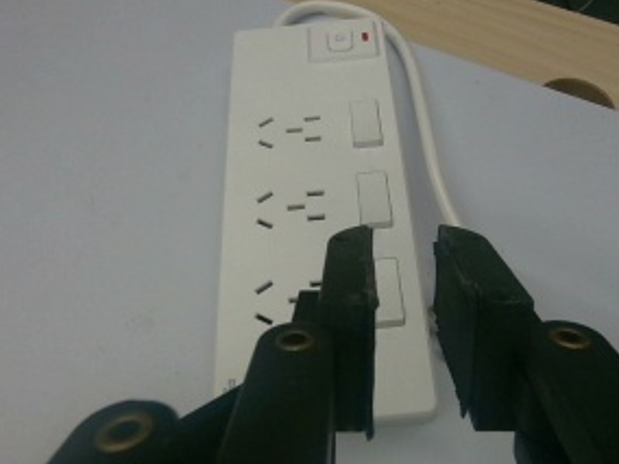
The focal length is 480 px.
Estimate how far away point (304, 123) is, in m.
0.24
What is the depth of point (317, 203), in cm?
21.6
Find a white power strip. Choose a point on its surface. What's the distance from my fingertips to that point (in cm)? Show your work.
Where the fingertips would meet: at (398, 264), depth ~ 11.2 cm
White power strip: at (314, 177), depth ~ 22.2 cm
Forward = object depth - fingertip depth = 22.2 - 11.2 = 11.0 cm
Right of the fingertips ~ -3.0 cm
Down from the fingertips ~ -3.4 cm
Total distance = sqrt(forward**2 + right**2 + down**2) = sqrt(11.0**2 + (-3.0)**2 + (-3.4)**2) = 11.9 cm
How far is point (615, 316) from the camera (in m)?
0.21
